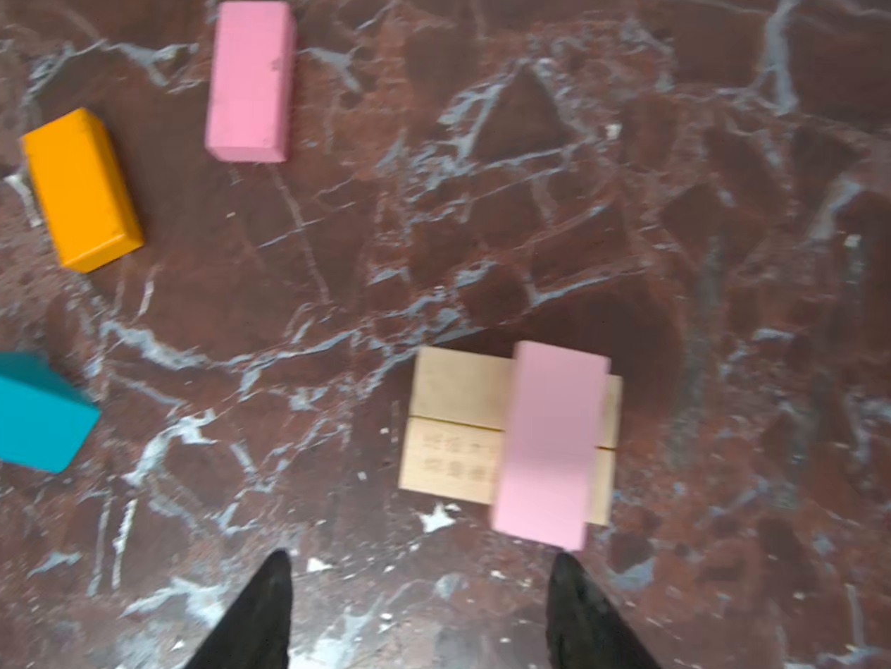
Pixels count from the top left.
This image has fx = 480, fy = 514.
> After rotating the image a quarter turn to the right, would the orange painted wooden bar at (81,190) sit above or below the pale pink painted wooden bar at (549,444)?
above
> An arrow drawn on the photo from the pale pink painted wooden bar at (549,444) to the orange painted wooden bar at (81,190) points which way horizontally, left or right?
left
